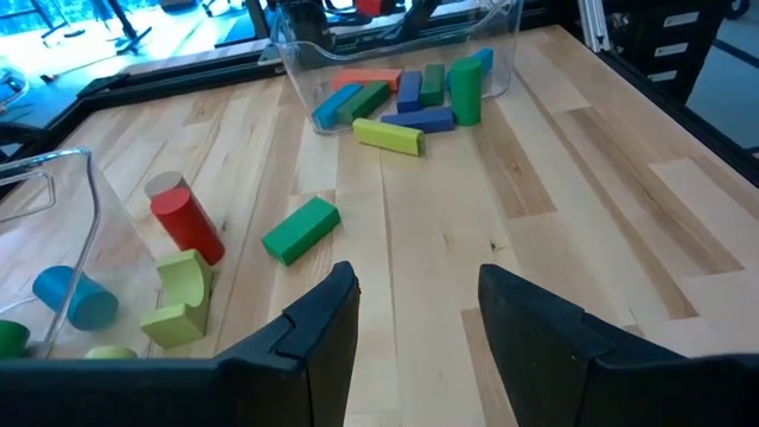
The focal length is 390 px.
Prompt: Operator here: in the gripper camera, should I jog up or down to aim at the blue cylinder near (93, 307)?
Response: Down

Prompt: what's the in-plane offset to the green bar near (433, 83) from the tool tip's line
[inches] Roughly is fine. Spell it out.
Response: Two inches right, two inches up

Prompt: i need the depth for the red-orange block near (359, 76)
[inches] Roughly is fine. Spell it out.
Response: Fifteen inches

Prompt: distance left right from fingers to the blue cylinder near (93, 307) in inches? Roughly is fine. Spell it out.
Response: Eight inches left

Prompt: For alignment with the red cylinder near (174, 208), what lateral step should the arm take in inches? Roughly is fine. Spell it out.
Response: Six inches left

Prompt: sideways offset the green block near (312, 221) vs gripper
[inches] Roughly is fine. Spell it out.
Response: Three inches left

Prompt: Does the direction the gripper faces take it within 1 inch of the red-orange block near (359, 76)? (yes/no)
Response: No

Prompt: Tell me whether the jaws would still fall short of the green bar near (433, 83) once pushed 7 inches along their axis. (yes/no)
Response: Yes

